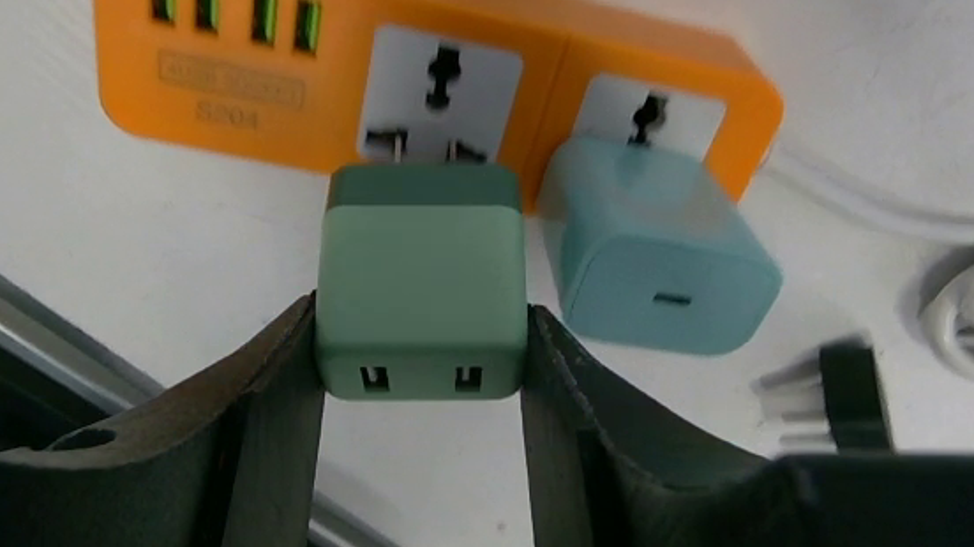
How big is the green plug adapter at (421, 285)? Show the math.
Actual size ≈ 4.8 cm
Opposite edges: (421, 164), (421, 399)
Size in pixels = 399 - 164 = 235 px
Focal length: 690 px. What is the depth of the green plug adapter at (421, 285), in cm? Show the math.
Distance = focal length * actual size / size in pixels = 690 * 4.8 / 235 = 14.1 cm
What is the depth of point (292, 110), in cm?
16.1
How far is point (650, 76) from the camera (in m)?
0.156
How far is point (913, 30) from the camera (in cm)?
18.0
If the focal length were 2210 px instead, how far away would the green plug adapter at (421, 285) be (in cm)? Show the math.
Distance = focal length * actual size / size in pixels = 2210 * 4.8 / 235 = 45.1 cm
